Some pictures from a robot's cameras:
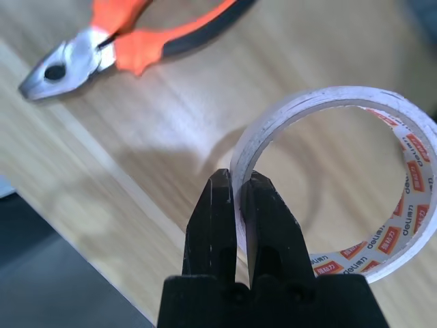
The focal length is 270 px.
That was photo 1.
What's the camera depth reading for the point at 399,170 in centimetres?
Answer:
That's 20.6 centimeters.
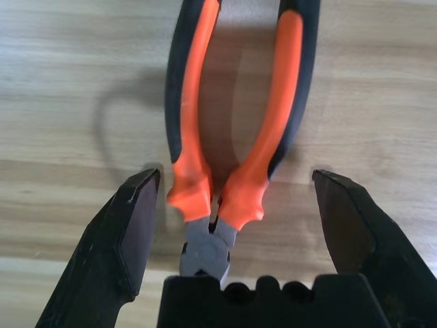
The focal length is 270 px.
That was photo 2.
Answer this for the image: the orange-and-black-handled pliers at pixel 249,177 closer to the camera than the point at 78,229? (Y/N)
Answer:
Y
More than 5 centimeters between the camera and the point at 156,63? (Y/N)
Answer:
Y
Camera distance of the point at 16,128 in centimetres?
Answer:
Close to 12.9 centimeters.
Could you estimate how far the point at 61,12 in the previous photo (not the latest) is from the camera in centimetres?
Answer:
About 16.2 centimeters from the camera.
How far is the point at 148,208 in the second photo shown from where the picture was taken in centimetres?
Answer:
The depth is 10.9 centimeters.
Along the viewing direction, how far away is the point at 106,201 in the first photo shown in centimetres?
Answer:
Around 16.5 centimeters.
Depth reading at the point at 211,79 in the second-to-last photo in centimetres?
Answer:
Somewhere near 17.9 centimeters.
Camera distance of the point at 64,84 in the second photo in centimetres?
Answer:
I'd estimate 12.2 centimeters.
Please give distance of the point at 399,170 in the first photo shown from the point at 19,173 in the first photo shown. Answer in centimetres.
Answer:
About 25.9 centimeters, straight-line.
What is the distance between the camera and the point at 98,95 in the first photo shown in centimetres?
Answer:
Approximately 16.5 centimeters.
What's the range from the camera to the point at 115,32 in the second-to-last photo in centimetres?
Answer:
Depth: 15.3 centimeters.
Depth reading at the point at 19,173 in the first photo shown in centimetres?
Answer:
Close to 15.6 centimeters.
